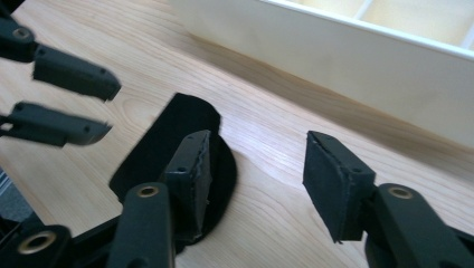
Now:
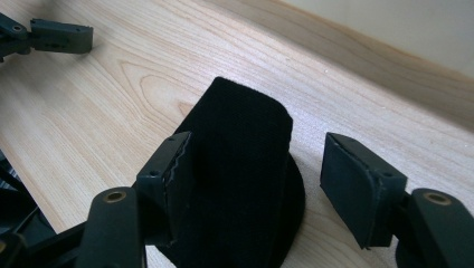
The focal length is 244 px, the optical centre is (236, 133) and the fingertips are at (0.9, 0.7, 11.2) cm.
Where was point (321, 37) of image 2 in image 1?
[250, 69]
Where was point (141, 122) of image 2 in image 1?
[122, 133]
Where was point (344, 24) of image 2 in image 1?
[263, 60]
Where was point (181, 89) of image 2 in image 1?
[154, 108]
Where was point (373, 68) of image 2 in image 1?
[283, 88]
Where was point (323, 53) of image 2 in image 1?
[252, 79]
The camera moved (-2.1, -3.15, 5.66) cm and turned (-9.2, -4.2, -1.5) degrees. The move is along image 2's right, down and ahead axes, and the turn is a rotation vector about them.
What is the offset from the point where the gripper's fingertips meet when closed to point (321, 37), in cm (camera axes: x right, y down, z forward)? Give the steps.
Match in image 1: (250, 69)
Lens distortion: small
Corrected for the turn = (250, 69) rotated by (9.2, 4.2, 1.5) degrees = (272, 25)
Disparity in x = 272 − 321 = -49 px
Pixels from centre = 272 − 236 = 36 px
Depth = (focal length × move right − pixels from centre × move ahead) ÷ disparity = (244 × (-2.1) − 36 × 5.66) ÷ (-49) = (-512.4 − 203.76) ÷ (-49) = -716.16 ÷ (-49) = 14.6 cm
Right of the camera = (x − centre x) × depth ÷ focal length = (321 − 236) × 14.6 ÷ 244 = 5.1 cm
Down from the camera = (y − centre y) × depth ÷ focal length = (37 − 133) × 14.6 ÷ 244 = -5.7 cm
Offset = (right, down, depth) − fingertips = (5.1, -5.7, 14.6) − (0.9, 0.7, 11.2) = (4.2, -6.4, 3.4) cm
Between the fingers? no
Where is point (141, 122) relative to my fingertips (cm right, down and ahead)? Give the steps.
Match in image 1: (122, 133)
Lens distortion: small
Corrected for the turn = (122, 133) rotated by (9.2, 4.2, 1.5) degrees = (142, 91)
Disparity in y = 91 − 122 = -31 px
Pixels from centre = 91 − 133 = -42 px
Depth = (focal length × move down − pixels from centre × move ahead) ÷ disparity = (244 × (-3.15) − (-42) × 5.66) ÷ (-31) = (-768.6 − (-237.72)) ÷ (-31) = -530.88 ÷ (-31) = 17.1 cm
Right of the camera = (x − centre x) × depth ÷ focal length = (141 − 236) × 17.1 ÷ 244 = -6.7 cm
Down from the camera = (y − centre y) × depth ÷ focal length = (122 − 133) × 17.1 ÷ 244 = -0.8 cm
Offset = (right, down, depth) − fingertips = (-6.7, -0.8, 17.1) − (0.9, 0.7, 11.2) = (-7.6, -1.5, 5.9) cm
Between the fingers? no
